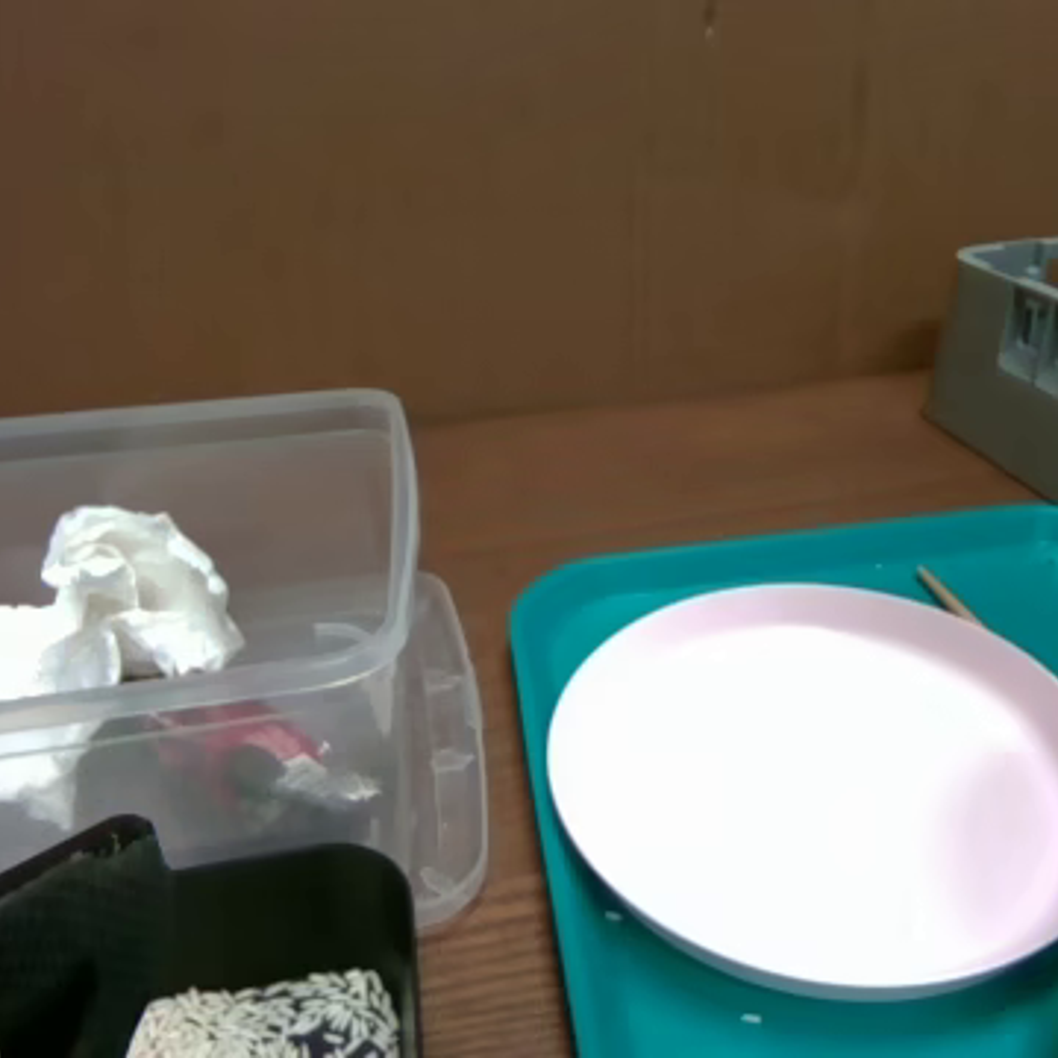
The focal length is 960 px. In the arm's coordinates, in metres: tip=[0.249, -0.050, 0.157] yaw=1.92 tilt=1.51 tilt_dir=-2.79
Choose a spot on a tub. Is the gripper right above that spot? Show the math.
Tub: pixel (351, 589)
Where the gripper would land: below the image
Gap right in the image ≈ -0.124 m
Gap up in the image ≈ 0.283 m
Image right, in the arm's axes = (cos(yaw), sin(yaw)) = (cos(1.92), sin(1.92)) = (-0.342, 0.940)
Image up, in the arm's axes = (-sin(yaw), cos(yaw)) = (-0.940, -0.342)
Move = gap right · image right + gap up · image up = -0.124 · (-0.342, 0.940) + 0.283 · (-0.940, -0.342) = (-0.224, -0.213) m
Goal = tip + move = (0.249, -0.050) + (-0.224, -0.213) = (0.025, -0.263) m
Distance to move = √((-0.224)² + (-0.213)²) = 0.309 m
Lined up (within 0.02 m)? 0.309 ≥ 0.02, so no
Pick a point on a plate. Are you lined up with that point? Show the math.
Plate: pixel (821, 780)
Where the gripper would land: below the image
Gap right in the image ≈ 0.064 m
Gap up in the image ≈ 0.179 m
Image right, in the arm's axes = (cos(yaw), sin(yaw)) = (cos(1.92), sin(1.92)) = (-0.342, 0.940)
Image up, in the arm's axes = (-sin(yaw), cos(yaw)) = (-0.940, -0.342)
Move = gap right · image right + gap up · image up = 0.064 · (-0.342, 0.940) + 0.179 · (-0.940, -0.342) = (-0.190, -0.001) m
Goal = tip + move = (0.249, -0.050) + (-0.190, -0.001) = (0.059, -0.051) m
Distance to move = √((-0.190)² + (-0.001)²) = 0.190 m
Lined up (within 0.02 m)? 0.190 ≥ 0.02, so no
